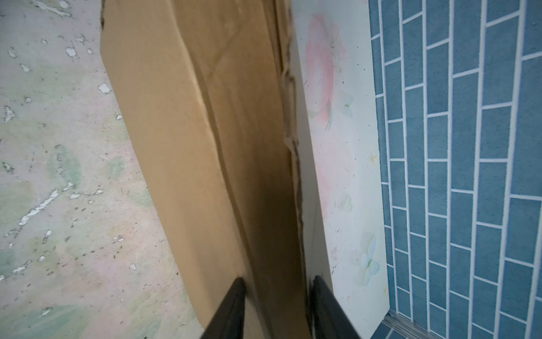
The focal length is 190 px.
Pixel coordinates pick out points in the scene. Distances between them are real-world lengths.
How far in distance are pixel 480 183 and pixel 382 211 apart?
19.9 cm

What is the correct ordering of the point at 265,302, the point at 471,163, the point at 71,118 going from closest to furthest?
the point at 265,302, the point at 71,118, the point at 471,163

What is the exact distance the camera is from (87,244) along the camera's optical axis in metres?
0.175

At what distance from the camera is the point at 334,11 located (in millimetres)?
354

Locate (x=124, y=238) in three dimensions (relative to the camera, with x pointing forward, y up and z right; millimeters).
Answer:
(191, -57, -151)

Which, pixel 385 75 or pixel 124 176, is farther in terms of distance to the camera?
pixel 385 75

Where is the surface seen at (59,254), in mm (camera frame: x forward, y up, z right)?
(165, -62, -187)

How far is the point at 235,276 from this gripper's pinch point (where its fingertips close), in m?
0.020

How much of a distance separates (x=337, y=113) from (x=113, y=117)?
0.345 metres

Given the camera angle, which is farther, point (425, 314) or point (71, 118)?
point (425, 314)

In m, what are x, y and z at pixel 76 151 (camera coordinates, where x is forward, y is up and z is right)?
(0.167, 0.021, -0.174)

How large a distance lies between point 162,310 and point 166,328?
0.078 ft

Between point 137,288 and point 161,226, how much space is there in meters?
0.062

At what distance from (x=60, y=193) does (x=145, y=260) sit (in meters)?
0.093

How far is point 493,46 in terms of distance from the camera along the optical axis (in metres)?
0.323

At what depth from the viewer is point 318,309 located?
78 millimetres

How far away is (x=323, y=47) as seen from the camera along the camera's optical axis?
34.2 cm

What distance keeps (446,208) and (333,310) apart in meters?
0.519

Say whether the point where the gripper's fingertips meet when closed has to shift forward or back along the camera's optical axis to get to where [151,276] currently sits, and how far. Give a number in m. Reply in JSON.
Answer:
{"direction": "forward", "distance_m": 0.113}

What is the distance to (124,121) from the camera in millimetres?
182

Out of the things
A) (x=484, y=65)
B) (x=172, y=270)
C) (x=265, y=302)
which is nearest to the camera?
(x=265, y=302)

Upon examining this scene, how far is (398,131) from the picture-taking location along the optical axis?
0.470 meters

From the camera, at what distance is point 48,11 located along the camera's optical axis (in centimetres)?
15.3

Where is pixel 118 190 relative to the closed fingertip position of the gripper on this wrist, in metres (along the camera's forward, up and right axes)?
(0.091, 0.039, -0.152)

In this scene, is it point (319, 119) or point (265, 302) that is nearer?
point (265, 302)

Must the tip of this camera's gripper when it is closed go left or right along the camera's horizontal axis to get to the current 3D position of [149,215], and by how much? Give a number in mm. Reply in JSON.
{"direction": "left", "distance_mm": 133}

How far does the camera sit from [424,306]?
1.770 feet
